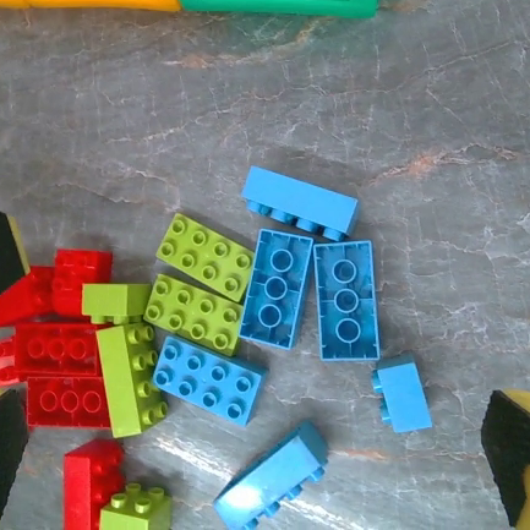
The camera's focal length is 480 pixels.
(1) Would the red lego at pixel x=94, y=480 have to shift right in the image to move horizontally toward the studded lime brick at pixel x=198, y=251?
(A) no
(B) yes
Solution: (B) yes
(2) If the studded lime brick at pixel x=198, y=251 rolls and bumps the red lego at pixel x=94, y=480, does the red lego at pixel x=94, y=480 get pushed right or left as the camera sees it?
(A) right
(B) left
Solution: (B) left
